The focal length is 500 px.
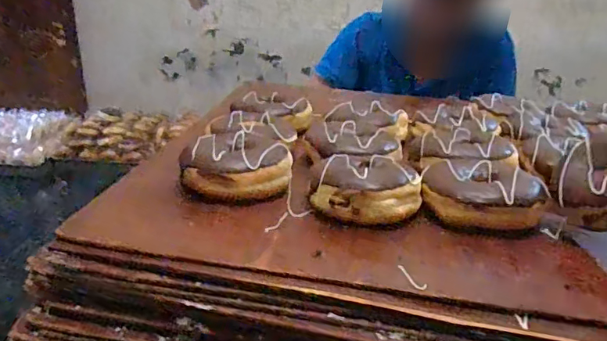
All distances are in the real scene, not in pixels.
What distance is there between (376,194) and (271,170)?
9.2cm

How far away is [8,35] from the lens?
238.6 centimetres

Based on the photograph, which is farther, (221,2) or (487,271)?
(221,2)

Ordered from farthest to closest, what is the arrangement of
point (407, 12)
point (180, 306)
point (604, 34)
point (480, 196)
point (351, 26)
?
point (604, 34), point (351, 26), point (407, 12), point (480, 196), point (180, 306)

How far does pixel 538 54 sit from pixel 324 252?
207.8 centimetres

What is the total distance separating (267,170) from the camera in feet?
1.39

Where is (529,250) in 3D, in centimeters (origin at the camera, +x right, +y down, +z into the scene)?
(17.1, 6.1, 38.8)

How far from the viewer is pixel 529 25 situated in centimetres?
210.2

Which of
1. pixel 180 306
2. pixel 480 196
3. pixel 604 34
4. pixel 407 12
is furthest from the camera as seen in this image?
pixel 604 34

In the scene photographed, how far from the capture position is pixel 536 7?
207.6 centimetres

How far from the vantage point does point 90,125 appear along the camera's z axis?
2.06 metres

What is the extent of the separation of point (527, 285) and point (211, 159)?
0.839ft

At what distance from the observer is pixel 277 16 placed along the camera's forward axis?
2.18 metres

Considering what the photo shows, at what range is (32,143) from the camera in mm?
2059

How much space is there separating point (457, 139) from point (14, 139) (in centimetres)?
200.3

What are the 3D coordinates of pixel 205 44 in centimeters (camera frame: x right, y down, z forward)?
(-44.0, -56.5, 223.2)

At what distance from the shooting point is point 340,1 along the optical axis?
2117mm

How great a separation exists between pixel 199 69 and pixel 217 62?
10.1 centimetres

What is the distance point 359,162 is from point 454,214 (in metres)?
0.10

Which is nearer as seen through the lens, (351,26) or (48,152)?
(351,26)

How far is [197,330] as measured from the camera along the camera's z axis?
0.34 m

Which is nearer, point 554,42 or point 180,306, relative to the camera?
point 180,306

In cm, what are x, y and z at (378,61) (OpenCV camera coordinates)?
(18.6, -26.9, 125.1)
